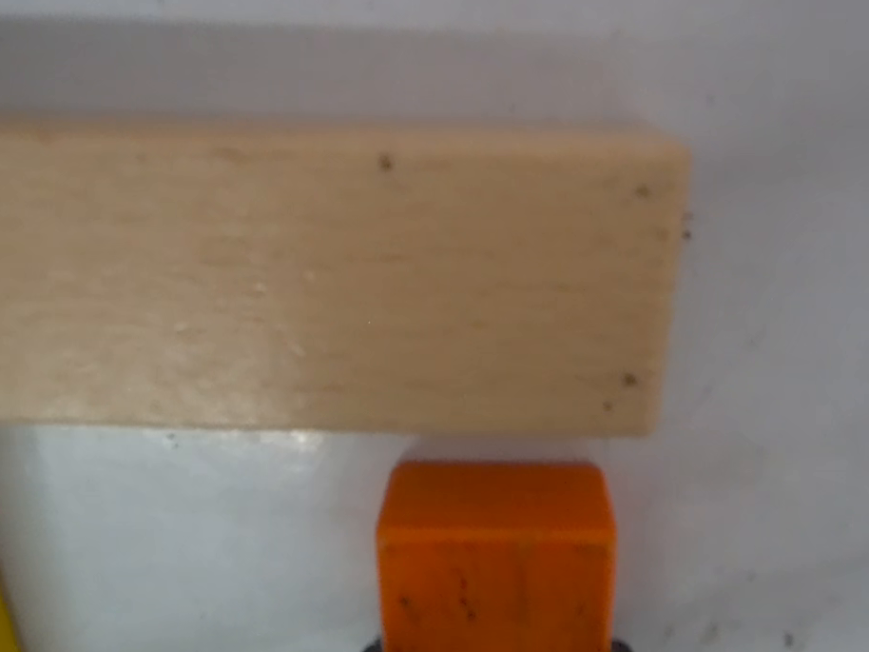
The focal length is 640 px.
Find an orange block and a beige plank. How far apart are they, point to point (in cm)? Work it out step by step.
Orange block: pixel (495, 539), depth ≈ 7.0 cm
Beige plank: pixel (267, 277), depth ≈ 6.2 cm
Gap in the image plane ≈ 3.4 cm
Depth gap = 7.0 − 6.2 = 0.8 cm
Straight-line distance = √(gap in the image plane² + depth gap²) = √(3.4² + 0.8²) = 3.5 cm
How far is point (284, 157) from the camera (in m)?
0.06
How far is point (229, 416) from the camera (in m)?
0.07
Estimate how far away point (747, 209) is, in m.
0.07
